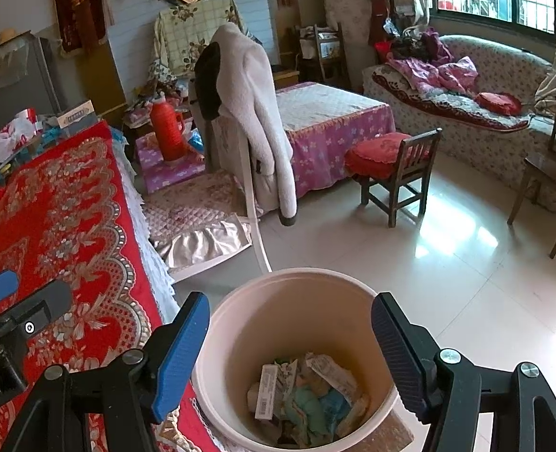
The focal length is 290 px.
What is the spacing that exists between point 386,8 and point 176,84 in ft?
7.493

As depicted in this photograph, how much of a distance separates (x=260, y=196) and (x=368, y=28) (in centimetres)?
282.9

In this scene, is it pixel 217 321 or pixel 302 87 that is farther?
pixel 302 87

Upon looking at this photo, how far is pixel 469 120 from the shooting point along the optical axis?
1609 mm

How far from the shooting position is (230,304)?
40.6 cm

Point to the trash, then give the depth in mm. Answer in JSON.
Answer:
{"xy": [307, 402], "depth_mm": 424}

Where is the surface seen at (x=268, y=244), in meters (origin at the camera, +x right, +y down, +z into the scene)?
(-0.049, 0.093, 1.476)

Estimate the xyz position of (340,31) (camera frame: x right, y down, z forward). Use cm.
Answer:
(69.0, -218.1, 272.7)

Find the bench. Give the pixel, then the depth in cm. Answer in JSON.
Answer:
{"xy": [60, 209], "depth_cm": 60.4}

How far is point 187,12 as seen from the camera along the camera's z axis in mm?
2157

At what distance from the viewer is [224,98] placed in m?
0.665

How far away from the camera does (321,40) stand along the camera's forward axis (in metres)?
2.667

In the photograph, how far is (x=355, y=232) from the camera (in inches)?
58.22

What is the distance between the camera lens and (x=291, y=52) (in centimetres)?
302.0

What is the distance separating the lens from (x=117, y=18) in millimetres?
1909

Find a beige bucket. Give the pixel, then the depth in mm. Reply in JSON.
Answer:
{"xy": [231, 342], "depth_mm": 425}

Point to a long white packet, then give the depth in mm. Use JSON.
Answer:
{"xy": [268, 392], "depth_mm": 435}

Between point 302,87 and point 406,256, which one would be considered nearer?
point 406,256

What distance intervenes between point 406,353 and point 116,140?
121.3 cm

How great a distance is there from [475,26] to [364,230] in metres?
2.617

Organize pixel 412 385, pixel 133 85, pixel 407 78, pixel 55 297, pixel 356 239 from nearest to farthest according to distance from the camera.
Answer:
pixel 412 385 < pixel 55 297 < pixel 356 239 < pixel 407 78 < pixel 133 85
